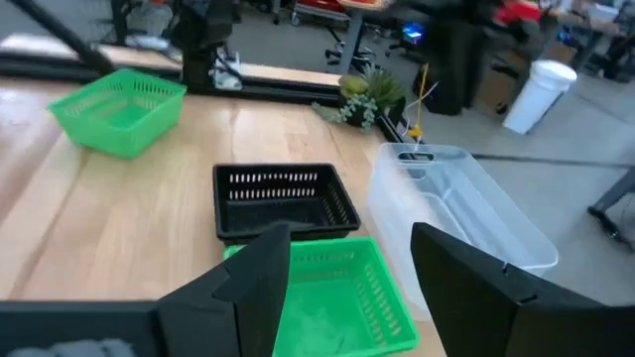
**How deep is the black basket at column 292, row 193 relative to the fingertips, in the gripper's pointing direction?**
About 0.302 m.

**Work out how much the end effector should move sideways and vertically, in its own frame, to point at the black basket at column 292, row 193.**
Left: 0.047 m, down: 0.113 m.

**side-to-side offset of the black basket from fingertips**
Left: 0.047 m.

